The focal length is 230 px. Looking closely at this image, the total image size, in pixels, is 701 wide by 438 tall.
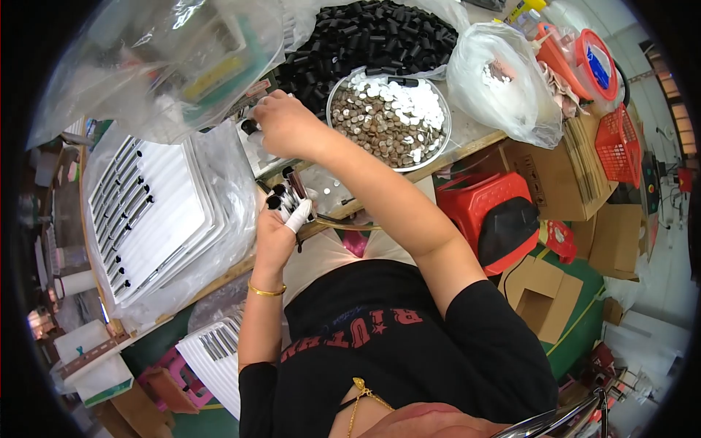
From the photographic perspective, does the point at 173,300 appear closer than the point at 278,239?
No

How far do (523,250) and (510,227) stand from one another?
0.503 ft

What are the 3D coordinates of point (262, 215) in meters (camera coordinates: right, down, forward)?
(-0.129, -0.018, 0.276)

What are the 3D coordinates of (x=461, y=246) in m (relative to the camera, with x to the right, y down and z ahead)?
(0.131, 0.022, 0.273)

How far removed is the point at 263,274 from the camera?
0.288 meters

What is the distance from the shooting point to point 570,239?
100.8 cm

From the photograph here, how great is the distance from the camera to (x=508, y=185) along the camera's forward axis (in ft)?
1.986

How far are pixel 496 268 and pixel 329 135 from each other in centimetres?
64.0

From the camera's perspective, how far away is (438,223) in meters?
0.274

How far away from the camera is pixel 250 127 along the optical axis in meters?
0.255

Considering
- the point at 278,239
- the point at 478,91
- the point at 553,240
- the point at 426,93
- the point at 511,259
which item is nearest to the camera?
the point at 278,239

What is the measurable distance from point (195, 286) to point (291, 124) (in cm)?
34.9

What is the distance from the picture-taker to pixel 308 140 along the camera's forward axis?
0.733ft

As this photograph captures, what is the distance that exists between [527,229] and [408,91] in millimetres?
521

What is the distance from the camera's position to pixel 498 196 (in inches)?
23.89

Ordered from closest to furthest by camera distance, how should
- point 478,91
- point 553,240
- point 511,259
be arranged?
point 478,91
point 511,259
point 553,240

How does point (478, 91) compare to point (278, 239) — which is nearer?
point (278, 239)

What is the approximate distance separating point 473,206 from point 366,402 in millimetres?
586

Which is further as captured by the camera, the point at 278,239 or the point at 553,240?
the point at 553,240

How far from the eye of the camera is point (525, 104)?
0.341 m

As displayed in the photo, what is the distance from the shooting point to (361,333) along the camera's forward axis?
26.4 centimetres

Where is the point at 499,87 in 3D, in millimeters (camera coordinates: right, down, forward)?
(334, -344, 387)

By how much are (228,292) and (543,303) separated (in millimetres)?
1468
